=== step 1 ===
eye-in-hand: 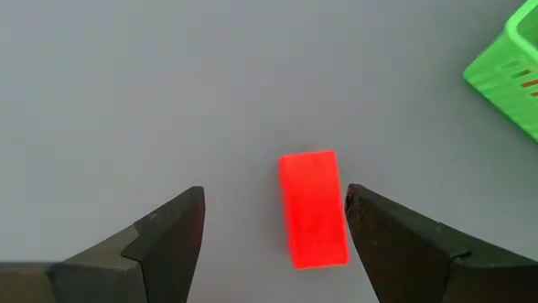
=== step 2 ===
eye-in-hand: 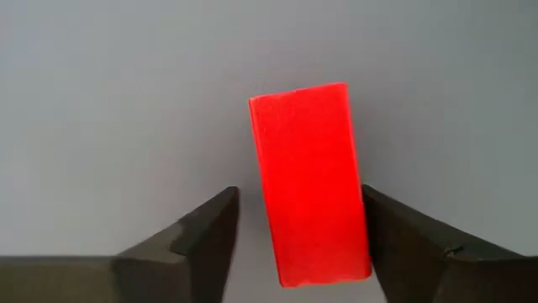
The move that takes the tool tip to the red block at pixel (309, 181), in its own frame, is 0.2 centimetres right, 1.9 centimetres up and 2.1 centimetres back.
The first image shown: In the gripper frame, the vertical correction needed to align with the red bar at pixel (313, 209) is 2.8 centimetres down.
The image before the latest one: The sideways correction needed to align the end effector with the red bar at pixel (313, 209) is 2.5 centimetres right.
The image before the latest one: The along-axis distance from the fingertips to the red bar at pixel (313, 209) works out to 4.2 centimetres.
